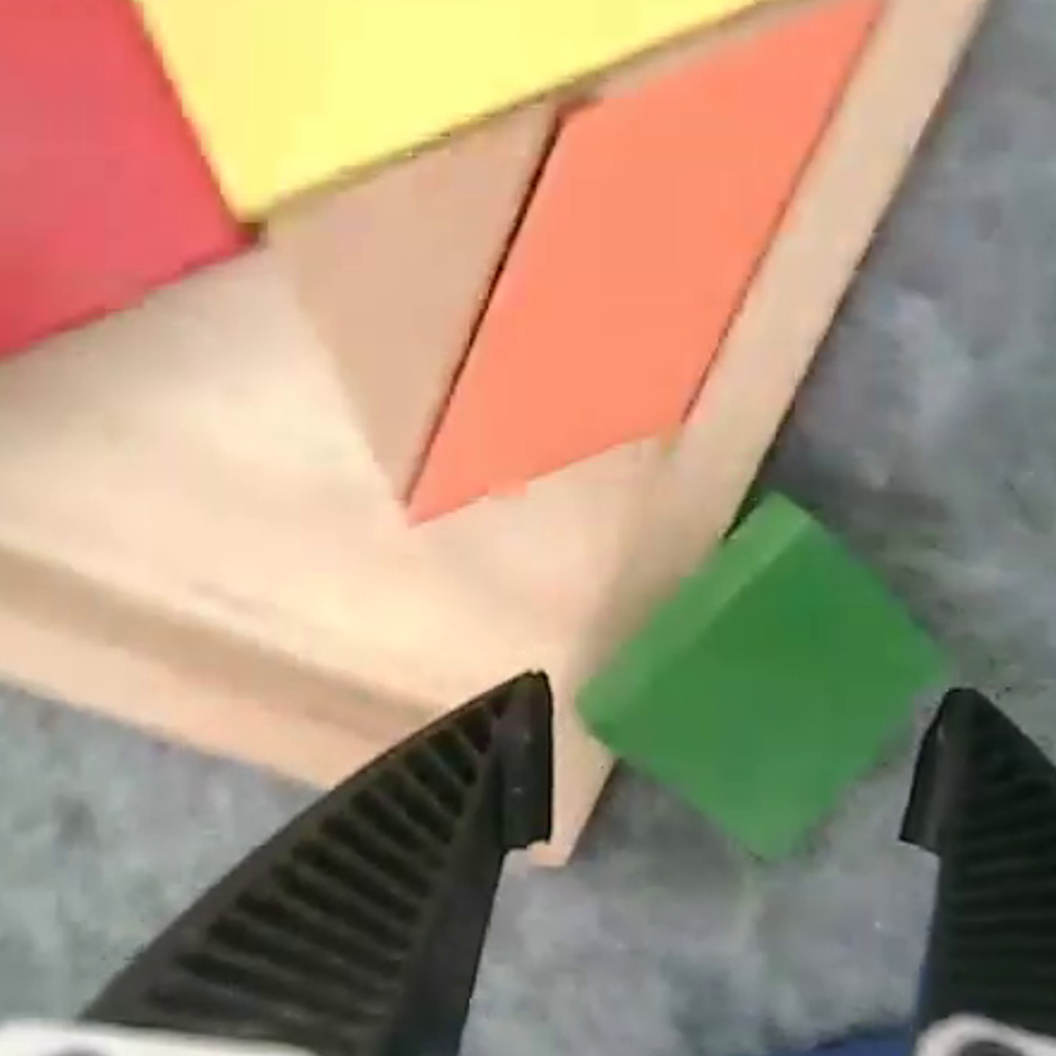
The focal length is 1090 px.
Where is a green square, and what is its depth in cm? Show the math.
Pixel: (769, 674)
Edge pixels: (674, 789), (867, 563)
Size in the image = √((867 − 674)² + (789 − 563)²) = 297 px
True size ≈ 3.7 cm
Distance = focal length × true size / size in the image = 1090 × 3.7 / 297 = 13.6 cm
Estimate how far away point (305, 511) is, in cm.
14.0
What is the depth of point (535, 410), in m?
0.13
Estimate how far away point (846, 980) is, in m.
0.16
